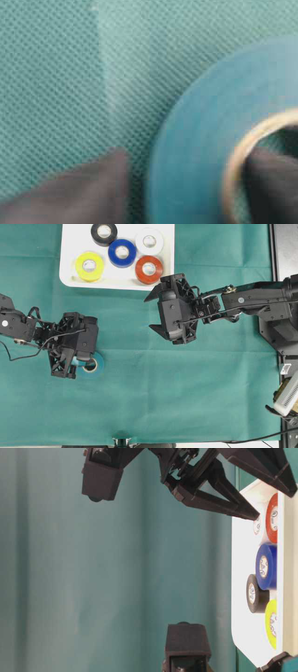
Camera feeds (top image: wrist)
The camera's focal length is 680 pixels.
Estimate the true distance between the point at [85, 177] and the point at [138, 68]. Answer: 39 millimeters
How much depth separates the point at [66, 208] from the point at [22, 182]? Answer: 41 millimeters
is the point at [242, 12] more distant from the lens than the point at [180, 220]
Answer yes or no. Answer: Yes
What is the depth value of the point at [85, 177]? Answer: 139 millimeters
Along the viewing direction, how far away is the point at [138, 68]? Answer: 168 millimeters
Where along the depth axis is the point at [161, 17], counting from the camera? Answer: 169 millimeters
